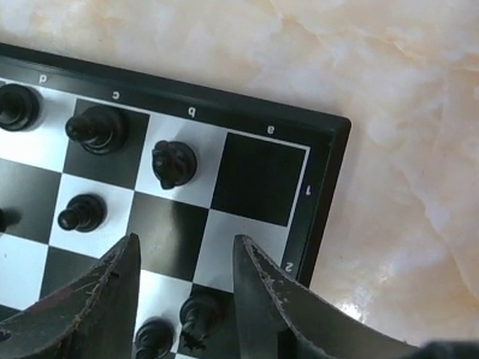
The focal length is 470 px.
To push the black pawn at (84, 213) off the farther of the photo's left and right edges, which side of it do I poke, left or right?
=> Left.
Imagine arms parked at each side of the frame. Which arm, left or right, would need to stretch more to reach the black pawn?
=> Right.
